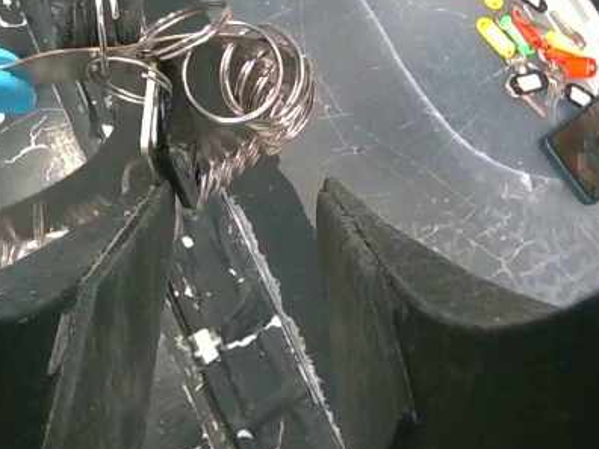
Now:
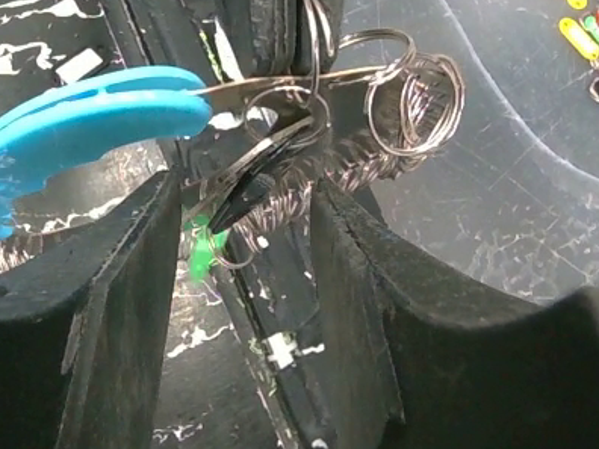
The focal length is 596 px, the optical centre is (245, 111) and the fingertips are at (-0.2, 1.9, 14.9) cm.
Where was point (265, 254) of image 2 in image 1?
[190, 253]
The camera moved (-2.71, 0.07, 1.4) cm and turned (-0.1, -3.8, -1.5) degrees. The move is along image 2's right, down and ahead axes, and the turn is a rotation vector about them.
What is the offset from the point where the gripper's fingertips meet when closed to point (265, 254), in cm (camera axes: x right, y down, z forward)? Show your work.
Same point in image 1: (190, 253)
Lens distortion: small
Without the rotation = (190, 253) rotated by (0.1, 3.8, 1.5) degrees = (226, 250)
Parallax in x = 226 - 265 = -39 px
Pixels from centre = 226 - 245 = -19 px
Depth = (focal length * move right - pixels from centre * move ahead) / parallax = (596 * (-2.71) - (-19) * 1.4) / (-39) = (-1615.16 - (-26.6)) / (-39) = -1588.56 / (-39) = 40.7 cm
Right of the camera = (x - centre x) * depth / focal length = (265 - 245) * 40.7 / 596 = 1.4 cm
Down from the camera = (y - centre y) * depth / focal length = (254 - 111) * 40.7 / 596 = 9.8 cm
From the fingertips = (right, down, depth) - fingertips = (1.4, 9.8, 40.7) - (-0.2, 1.9, 14.9) = (1.6, 7.9, 25.8) cm
Between the fingers? no
